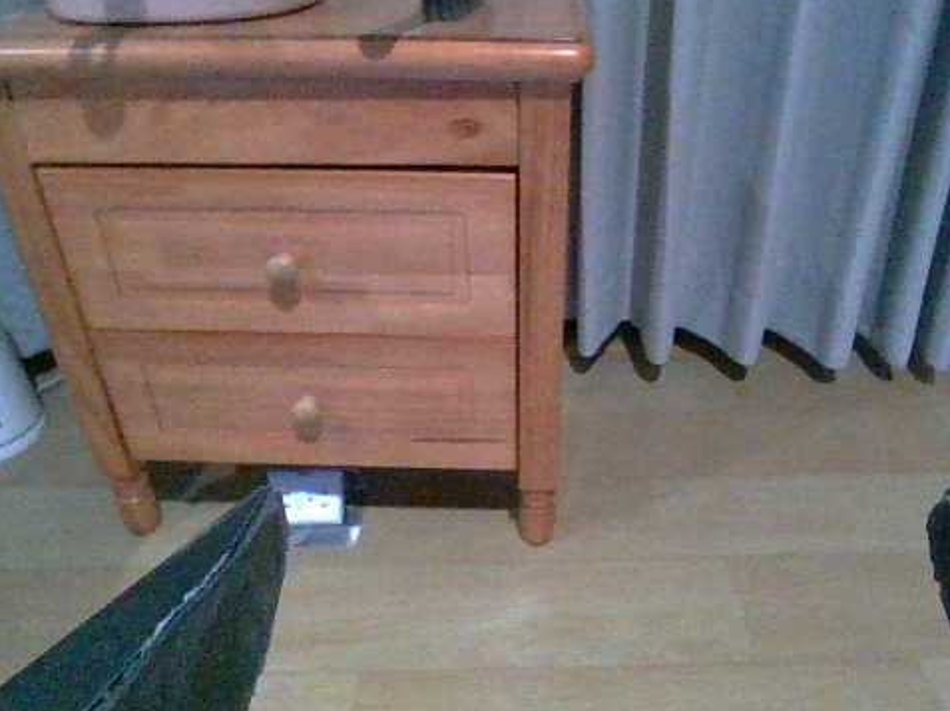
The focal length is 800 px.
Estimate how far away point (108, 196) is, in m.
0.644
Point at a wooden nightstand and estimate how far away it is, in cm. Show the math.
Position in the image: (291, 222)
Edge pixels: (26, 260), (564, 260)
Size in the image = 564 - 26 = 538 px
True size ≈ 45.6 cm
Depth = focal length × true size / size in the image = 800 × 45.6 / 538 = 67.8 cm
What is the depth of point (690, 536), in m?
0.885
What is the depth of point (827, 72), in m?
0.879
